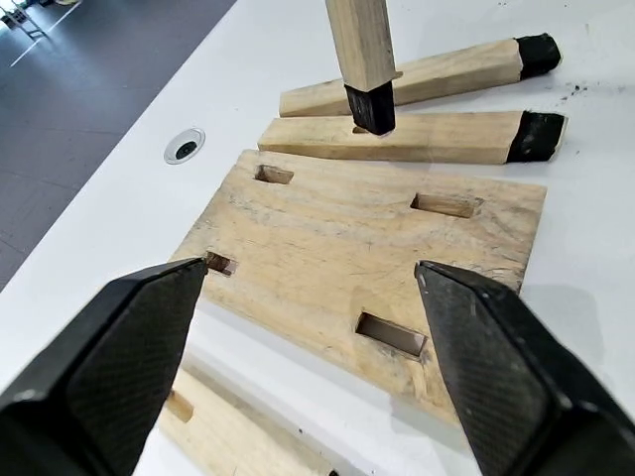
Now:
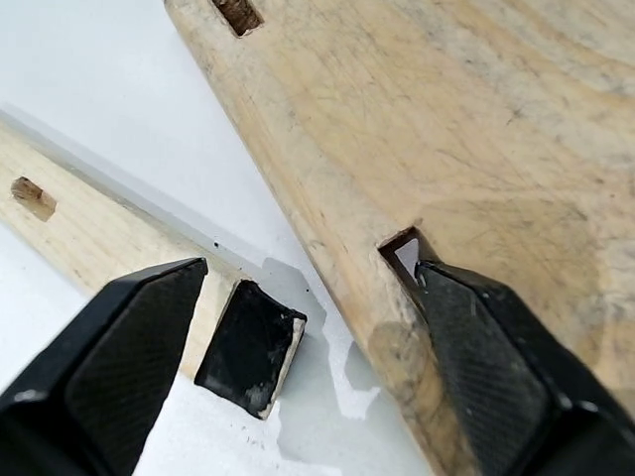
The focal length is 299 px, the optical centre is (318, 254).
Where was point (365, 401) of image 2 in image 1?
out of view
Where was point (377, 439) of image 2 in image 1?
out of view
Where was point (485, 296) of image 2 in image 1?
on the gripper
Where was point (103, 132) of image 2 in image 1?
[212, 334]
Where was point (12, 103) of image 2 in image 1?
hidden
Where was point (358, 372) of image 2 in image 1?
out of view
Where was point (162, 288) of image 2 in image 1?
on the gripper
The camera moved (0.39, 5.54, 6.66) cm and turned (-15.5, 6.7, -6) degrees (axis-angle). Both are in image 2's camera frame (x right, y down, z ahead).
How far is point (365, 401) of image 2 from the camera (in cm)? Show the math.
Match in image 1: out of view, so can't triangulate
Depth ≈ 11.0 cm
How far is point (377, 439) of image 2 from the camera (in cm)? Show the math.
Match in image 1: out of view, so can't triangulate
Depth ≈ 10.6 cm
